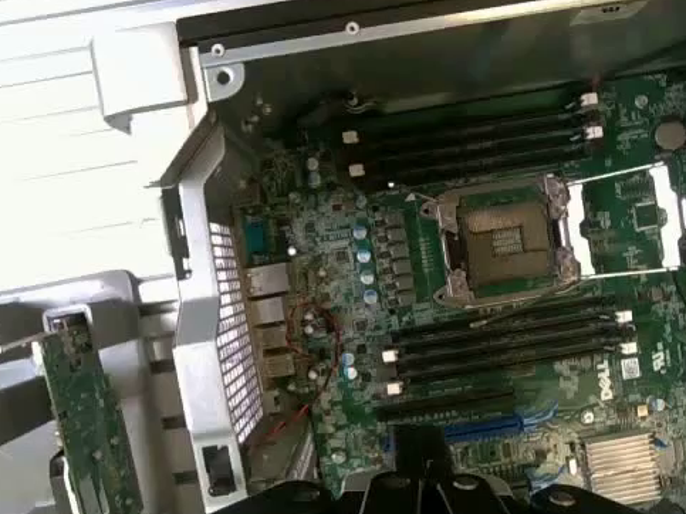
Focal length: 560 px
Operator: Distance between the motherboard @ 519,357 and the gpu @ 90,435 please
Tell me briefly.
Robot: 263mm or so.
Operator: Range to the motherboard @ 519,357? Tell me briefly.
Robot: Somewhere near 347mm.
Operator: How far into the scene is the gpu @ 90,435, counting from the camera? Answer in a sentence.
Robot: I'd estimate 325mm.
Operator: For this photo, is the spot at pixel 384,209 or the spot at pixel 232,124 closer to the camera? Answer in a sentence.
Robot: The spot at pixel 232,124 is closer to the camera.
Operator: Roughly how far is the spot at pixel 384,209 from the spot at pixel 24,233 in the actual scene? Tell me briefly.
Robot: About 246mm.
